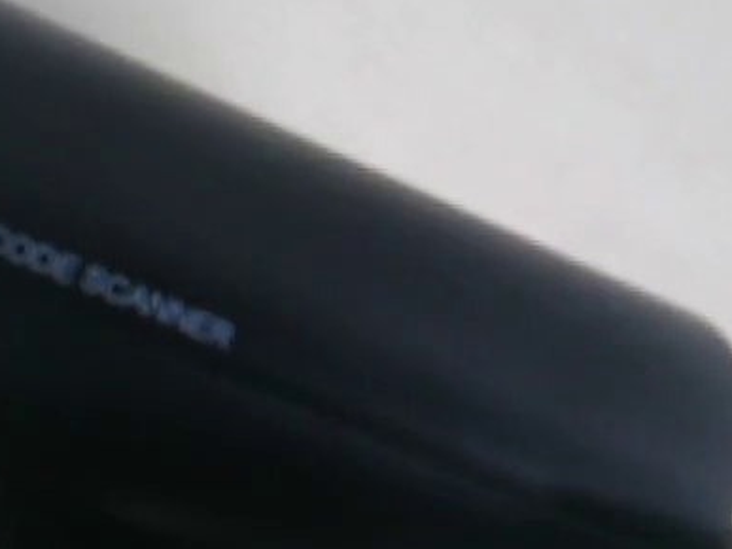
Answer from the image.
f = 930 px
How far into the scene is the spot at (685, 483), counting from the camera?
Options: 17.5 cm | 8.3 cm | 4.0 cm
8.3 cm
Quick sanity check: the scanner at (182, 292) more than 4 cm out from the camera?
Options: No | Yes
Yes
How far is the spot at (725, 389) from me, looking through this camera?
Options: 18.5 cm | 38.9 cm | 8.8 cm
8.8 cm
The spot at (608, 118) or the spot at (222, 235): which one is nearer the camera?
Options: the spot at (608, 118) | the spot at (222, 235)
the spot at (222, 235)
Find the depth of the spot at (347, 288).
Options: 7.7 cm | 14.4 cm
7.7 cm
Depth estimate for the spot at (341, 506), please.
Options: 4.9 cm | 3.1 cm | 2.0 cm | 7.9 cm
7.9 cm
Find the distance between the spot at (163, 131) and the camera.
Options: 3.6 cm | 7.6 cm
7.6 cm
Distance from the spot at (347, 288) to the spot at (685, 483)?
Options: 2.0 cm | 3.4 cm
3.4 cm
